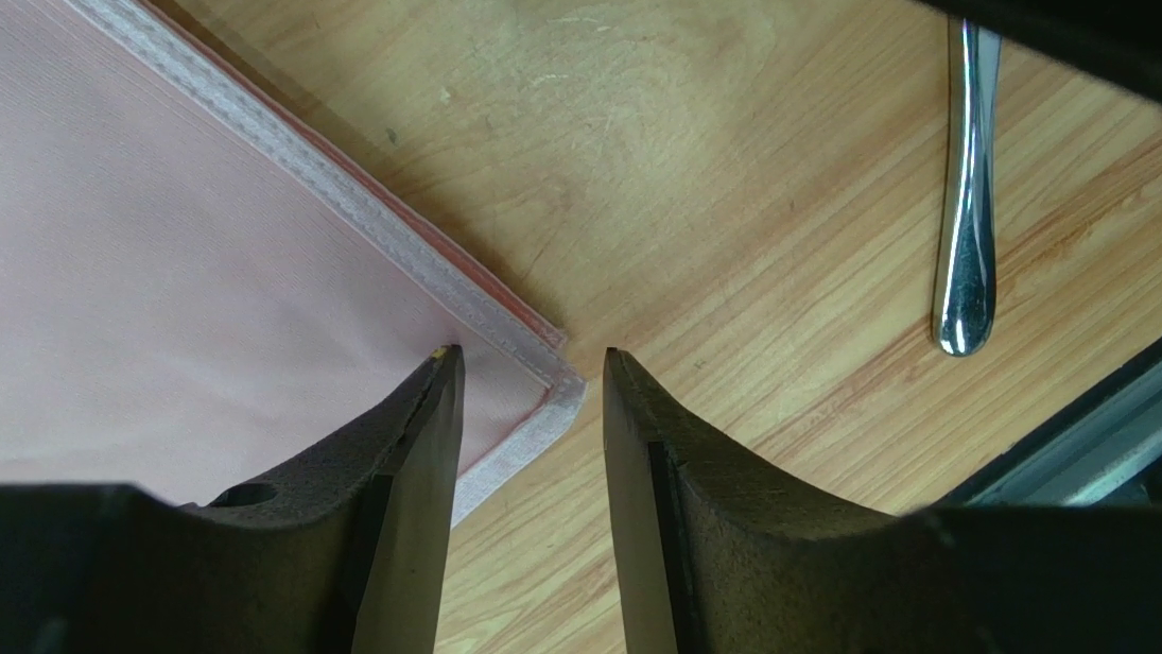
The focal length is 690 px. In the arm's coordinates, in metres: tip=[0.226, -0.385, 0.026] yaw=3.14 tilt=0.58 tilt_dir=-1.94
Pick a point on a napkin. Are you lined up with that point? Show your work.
Napkin: pixel (87, 241)
Spot straight below the gripper: (523, 348)
Gap right in the picture: about -0.087 m
Gap up in the picture: about 0.029 m
Picture right, in the arm's axes = (cos(yaw), sin(yaw)) = (cos(3.14), sin(3.14)) = (-1.000, 0.002)
Picture up, in the arm's axes = (-sin(yaw), cos(yaw)) = (-0.002, -1.000)
Move = gap right * picture right + gap up * picture up = -0.087 * (-1.000, 0.002) + 0.029 * (-0.002, -1.000) = (0.087, -0.029) m
Goal = tip + move = (0.226, -0.385) + (0.087, -0.029) = (0.313, -0.414) m
Distance to move = sqrt(0.087^2 + (-0.029)^2) = 0.092 m
Lined up (within 0.02 m)? 0.092 >= 0.02, so no
